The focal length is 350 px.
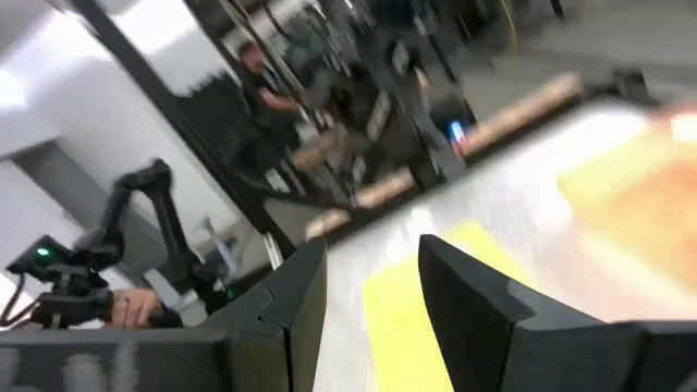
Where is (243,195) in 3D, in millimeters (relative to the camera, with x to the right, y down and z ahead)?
(-225, 4, 761)

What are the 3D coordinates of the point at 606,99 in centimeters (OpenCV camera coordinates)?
(42.3, -15.4, 57.3)

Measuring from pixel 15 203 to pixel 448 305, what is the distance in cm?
409.7

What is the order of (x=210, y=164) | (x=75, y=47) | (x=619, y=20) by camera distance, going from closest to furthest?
(x=210, y=164) < (x=619, y=20) < (x=75, y=47)

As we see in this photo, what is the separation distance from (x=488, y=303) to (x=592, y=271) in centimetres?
37.8

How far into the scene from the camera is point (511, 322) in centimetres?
6.2

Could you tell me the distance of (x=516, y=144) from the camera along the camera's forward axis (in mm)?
614

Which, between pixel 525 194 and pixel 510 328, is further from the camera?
pixel 525 194

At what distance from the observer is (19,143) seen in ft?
10.537

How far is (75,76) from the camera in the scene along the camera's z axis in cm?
333.9

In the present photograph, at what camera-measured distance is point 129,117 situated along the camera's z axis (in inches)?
140.29

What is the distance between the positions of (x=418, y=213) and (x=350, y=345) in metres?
0.251

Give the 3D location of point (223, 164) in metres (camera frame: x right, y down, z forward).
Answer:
(-0.259, -0.060, 0.739)

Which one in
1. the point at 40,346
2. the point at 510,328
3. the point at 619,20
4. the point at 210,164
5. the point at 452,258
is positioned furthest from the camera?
the point at 619,20

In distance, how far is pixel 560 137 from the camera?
564mm

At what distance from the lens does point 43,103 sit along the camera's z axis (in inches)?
132.50

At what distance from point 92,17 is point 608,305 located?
0.863m

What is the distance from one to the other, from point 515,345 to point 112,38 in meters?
0.797

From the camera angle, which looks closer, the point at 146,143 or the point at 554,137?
the point at 554,137

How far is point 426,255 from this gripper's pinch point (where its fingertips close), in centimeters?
1.3

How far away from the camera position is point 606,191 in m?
0.428

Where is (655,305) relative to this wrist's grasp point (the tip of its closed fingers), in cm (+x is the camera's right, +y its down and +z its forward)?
(26.2, 8.1, 20.1)

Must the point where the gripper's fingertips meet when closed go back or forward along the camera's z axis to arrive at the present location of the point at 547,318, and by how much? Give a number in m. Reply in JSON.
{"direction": "back", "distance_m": 0.049}

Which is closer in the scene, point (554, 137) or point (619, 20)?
point (554, 137)

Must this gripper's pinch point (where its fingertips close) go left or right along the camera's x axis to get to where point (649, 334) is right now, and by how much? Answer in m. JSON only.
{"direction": "right", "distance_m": 0.021}

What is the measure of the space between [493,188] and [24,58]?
4.339 metres

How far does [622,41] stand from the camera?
2.208 metres
